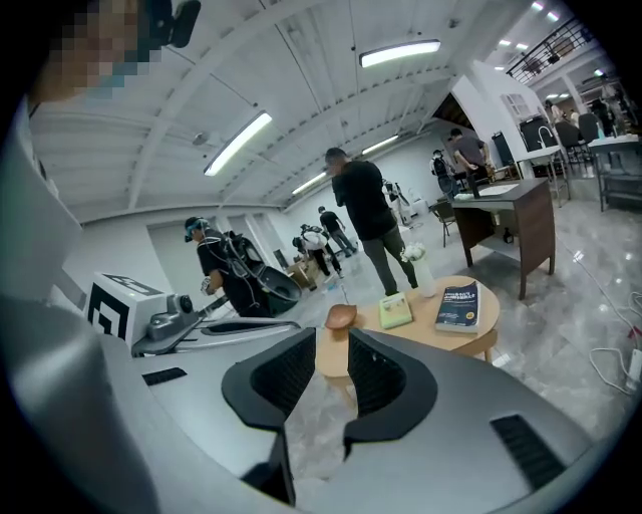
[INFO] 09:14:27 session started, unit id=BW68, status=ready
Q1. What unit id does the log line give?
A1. BW68

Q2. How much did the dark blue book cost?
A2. The photo can't tell us what the book cost.

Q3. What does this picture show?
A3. It shows a wide-angle view from a gripper in a large white room, with a small wooden table in front of it and several people standing further back.

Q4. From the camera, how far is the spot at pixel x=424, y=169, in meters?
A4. 3.99

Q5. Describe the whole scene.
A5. A gripper with dark, ridged jaws points toward a round-cornered wooden table holding a dark blue book, a yellow-green item, a brown object and a white vase with white flowers. Behind it, several people in dark clothes stand around a bright room with a shiny grey floor, some wearing backpack-like gear. There are desks and chairs on the right and long lights on the white ceiling.

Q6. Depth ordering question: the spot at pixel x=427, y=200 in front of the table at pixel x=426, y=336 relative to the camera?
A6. no

